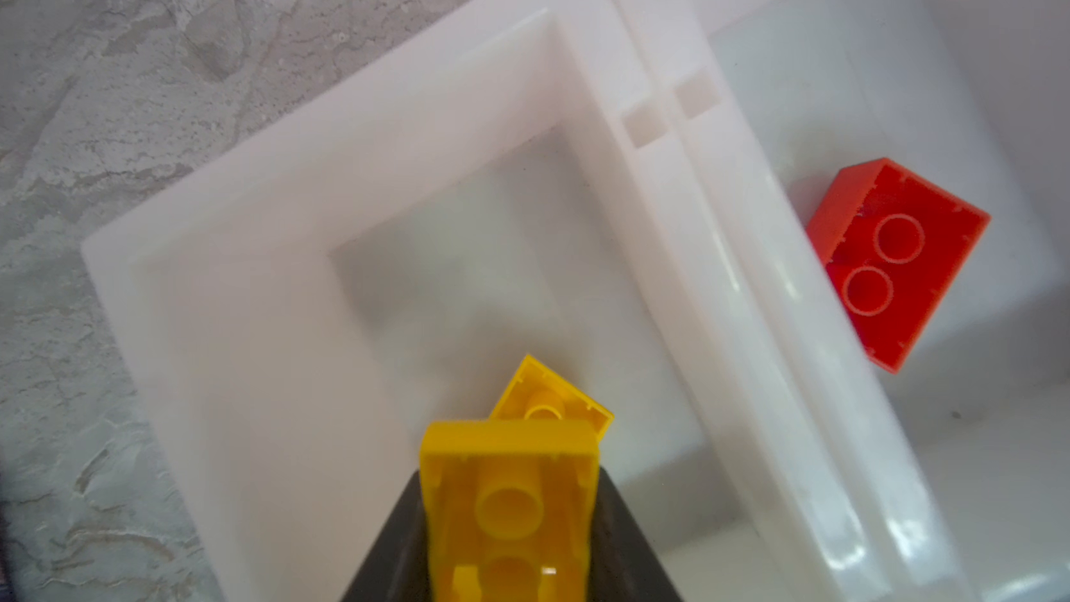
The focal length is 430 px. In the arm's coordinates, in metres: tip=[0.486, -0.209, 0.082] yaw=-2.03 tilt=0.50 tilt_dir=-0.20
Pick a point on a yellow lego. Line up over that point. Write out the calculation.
Yellow lego: pixel (540, 395)
Going straight down, the gripper lands at: (509, 492)
Offset right in the image ≈ 0.004 m
Offset up in the image ≈ 0.008 m
Image right, in the arm's axes = (cos(yaw), sin(yaw)) = (cos(-2.03), sin(-2.03)) = (-0.443, -0.896)
Image up, in the arm's axes = (-sin(yaw), cos(yaw)) = (0.896, -0.443)
Move = offset right × image right + offset up × image up = 0.004 × (-0.443, -0.896) + 0.008 × (0.896, -0.443) = (0.005, -0.007) m
New position = tip + move = (0.486, -0.209) + (0.005, -0.007) = (0.491, -0.216) m
Distance to move = √(0.005² + (-0.007)²) = 0.009 m
Lined up already (within 0.02 m)? 0.009 < 0.02, so yes
